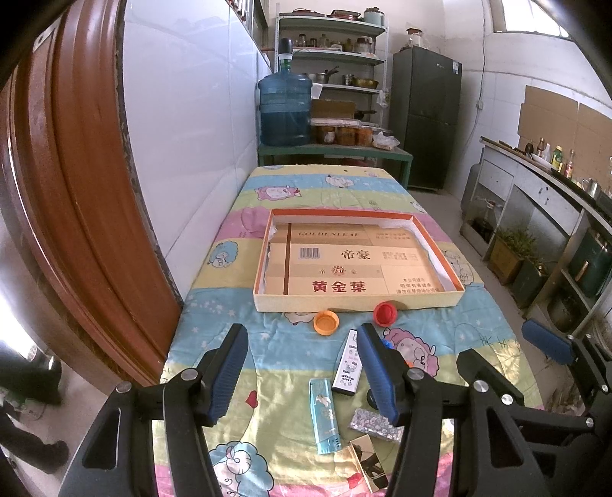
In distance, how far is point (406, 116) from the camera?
1600mm

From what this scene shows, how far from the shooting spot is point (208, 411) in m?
0.06

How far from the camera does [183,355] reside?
0.24m

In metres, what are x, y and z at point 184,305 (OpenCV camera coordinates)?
(-0.168, 0.054, 0.300)

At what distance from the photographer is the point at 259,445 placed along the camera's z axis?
6.74 inches

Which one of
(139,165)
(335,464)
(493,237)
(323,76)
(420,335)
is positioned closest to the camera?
(335,464)

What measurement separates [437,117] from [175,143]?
2.28m

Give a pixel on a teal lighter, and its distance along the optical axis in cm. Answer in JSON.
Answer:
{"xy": [324, 417], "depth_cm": 19.0}

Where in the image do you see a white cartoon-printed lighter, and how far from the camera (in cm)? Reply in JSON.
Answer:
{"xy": [347, 363], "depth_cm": 23.4}

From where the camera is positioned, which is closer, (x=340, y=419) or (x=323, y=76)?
(x=340, y=419)

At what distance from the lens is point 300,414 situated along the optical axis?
199 millimetres

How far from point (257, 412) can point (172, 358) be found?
123 mm

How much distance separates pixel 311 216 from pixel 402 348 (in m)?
0.30

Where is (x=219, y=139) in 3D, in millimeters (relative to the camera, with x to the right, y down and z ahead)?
(-186, -286, 447)

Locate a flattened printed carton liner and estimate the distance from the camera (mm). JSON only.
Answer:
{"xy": [344, 264], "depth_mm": 365}

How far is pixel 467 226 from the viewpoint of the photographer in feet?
4.50

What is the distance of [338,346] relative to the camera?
0.26 metres

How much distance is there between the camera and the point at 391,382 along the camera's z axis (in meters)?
0.07

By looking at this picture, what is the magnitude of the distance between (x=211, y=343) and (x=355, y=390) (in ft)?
0.57

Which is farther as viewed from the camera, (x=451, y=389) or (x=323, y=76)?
(x=323, y=76)
